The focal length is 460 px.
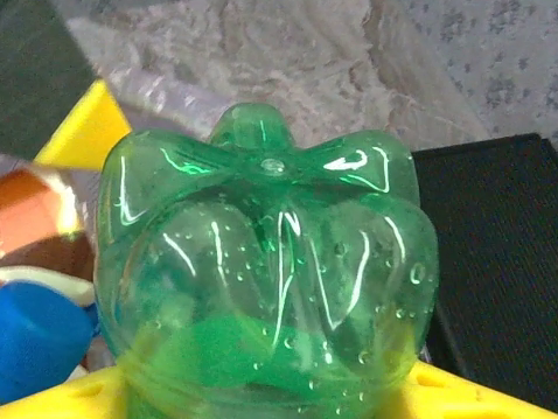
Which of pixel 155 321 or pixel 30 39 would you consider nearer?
pixel 155 321

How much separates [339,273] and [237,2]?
645mm

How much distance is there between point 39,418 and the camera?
6.8cm

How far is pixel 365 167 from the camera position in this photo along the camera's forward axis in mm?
86

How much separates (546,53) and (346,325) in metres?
0.544

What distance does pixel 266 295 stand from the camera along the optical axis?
0.065 meters

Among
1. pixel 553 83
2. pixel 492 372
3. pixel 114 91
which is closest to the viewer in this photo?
pixel 114 91

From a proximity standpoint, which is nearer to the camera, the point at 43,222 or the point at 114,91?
the point at 43,222

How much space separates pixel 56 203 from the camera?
15.4cm

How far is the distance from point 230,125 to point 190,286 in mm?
43

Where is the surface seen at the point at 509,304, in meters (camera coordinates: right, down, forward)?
(0.201, 0.083, 0.410)

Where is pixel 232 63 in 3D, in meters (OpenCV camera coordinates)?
(-0.060, -0.187, 0.583)

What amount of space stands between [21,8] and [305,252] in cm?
12.1

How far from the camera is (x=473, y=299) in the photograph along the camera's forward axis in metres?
0.408

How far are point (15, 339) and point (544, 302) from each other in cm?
43.0

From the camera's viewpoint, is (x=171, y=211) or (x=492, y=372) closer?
(x=171, y=211)

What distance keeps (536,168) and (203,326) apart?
0.502m

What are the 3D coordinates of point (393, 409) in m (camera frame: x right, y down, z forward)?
(0.019, 0.034, 0.077)

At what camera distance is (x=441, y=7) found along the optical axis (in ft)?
2.053

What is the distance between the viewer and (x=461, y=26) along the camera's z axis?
601 millimetres

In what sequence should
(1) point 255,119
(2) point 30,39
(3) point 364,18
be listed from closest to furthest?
(1) point 255,119 < (2) point 30,39 < (3) point 364,18

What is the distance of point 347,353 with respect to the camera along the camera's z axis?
67 mm

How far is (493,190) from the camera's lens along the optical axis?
1.518 feet
